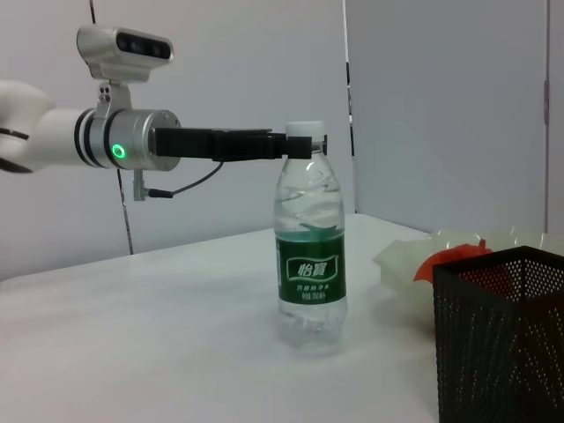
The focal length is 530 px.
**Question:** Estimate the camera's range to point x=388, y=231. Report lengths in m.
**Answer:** 0.837 metres

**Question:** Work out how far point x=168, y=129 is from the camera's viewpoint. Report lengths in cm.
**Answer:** 46.0 centimetres

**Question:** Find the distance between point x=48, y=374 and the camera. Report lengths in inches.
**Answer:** 18.5 inches

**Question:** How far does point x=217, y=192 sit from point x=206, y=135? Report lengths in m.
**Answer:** 0.456 metres

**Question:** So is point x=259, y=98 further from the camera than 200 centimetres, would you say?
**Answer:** No

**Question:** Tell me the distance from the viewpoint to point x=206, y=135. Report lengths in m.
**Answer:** 0.439 metres

